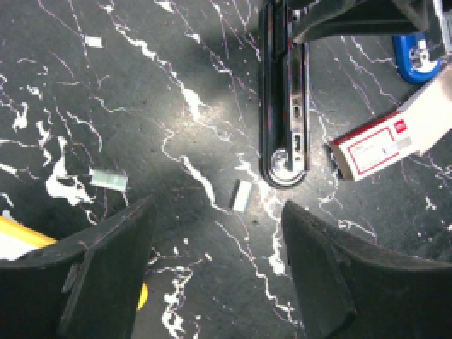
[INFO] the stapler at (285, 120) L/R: Right.
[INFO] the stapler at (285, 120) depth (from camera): 0.221 m.
